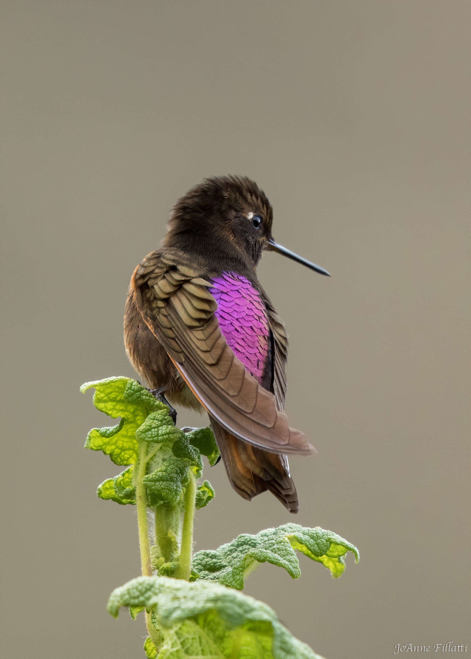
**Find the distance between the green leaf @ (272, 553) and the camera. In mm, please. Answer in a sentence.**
From where the picture was taken, the green leaf @ (272, 553) is about 238 mm away.

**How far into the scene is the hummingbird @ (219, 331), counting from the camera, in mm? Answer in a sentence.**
The distance from the camera to the hummingbird @ (219, 331) is 264 mm.

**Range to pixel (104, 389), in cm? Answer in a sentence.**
Seen from the camera, pixel (104, 389) lies at a depth of 25.2 cm.

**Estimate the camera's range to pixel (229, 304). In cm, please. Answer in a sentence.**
Looking through the camera, pixel (229, 304) is about 28.3 cm away.

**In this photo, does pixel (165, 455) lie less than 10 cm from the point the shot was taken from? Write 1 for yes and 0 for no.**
0

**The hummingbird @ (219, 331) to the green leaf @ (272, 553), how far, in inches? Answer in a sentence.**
The straight-line distance between the hummingbird @ (219, 331) and the green leaf @ (272, 553) is 2.4 in.

